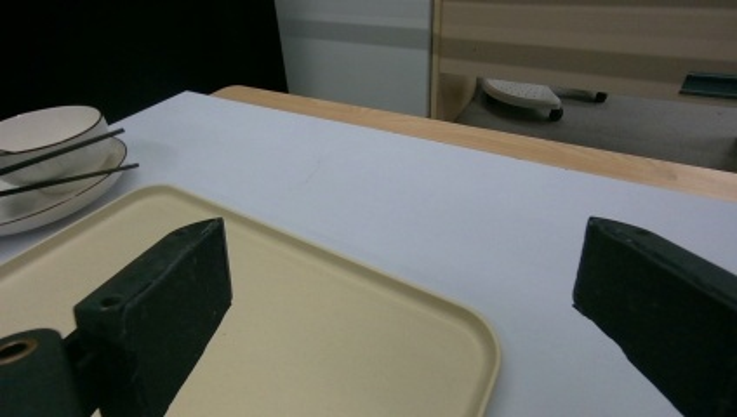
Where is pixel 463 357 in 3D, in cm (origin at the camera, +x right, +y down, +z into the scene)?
(5.8, 9.1, 23.0)

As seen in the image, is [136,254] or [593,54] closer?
[136,254]

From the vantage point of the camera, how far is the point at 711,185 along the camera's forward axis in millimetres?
379

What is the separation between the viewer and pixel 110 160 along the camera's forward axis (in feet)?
1.320

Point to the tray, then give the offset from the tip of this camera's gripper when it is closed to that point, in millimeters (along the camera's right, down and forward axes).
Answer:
(348,346), offset (-21, 82, 128)

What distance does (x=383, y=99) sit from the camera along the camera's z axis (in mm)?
1586

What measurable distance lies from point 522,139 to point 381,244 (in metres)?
0.265

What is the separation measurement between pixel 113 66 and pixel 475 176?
938 mm

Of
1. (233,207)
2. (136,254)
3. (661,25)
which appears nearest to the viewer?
(136,254)

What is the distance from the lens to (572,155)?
1.429 feet

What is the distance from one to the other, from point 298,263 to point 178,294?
0.233m

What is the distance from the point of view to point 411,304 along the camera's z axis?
0.860 feet

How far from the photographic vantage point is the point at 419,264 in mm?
295

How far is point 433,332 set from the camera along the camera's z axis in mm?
244

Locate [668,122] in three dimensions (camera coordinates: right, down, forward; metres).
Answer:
(1.304, -0.372, 1.627)

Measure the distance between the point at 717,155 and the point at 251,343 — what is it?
182.8 cm

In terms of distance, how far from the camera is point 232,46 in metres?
1.082

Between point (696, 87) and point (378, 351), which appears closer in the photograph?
point (378, 351)
